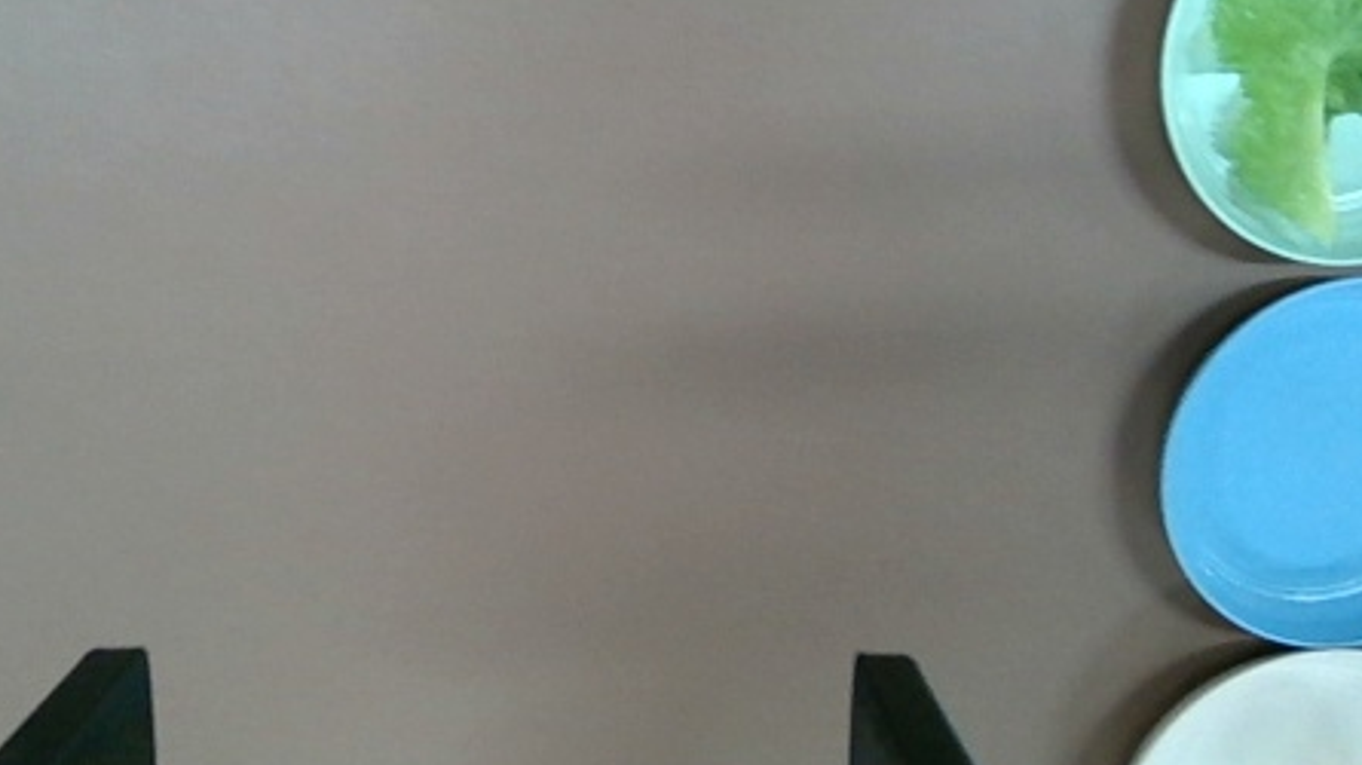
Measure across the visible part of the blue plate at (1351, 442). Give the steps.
Real size: about 19.8 cm
Edges: (1352, 279), (1352, 644)
Size in the image = 644 - 279 = 365 px
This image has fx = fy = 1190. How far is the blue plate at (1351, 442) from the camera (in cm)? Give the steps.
Depth = focal length * real size / size in the image = 1190 * 19.8 / 365 = 64.6 cm
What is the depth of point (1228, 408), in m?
0.61
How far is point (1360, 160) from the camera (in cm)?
59.0
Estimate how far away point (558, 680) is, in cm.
62.7
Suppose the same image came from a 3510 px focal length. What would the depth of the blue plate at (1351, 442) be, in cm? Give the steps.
Depth = focal length * real size / size in the image = 3510 * 19.8 / 365 = 190.4 cm
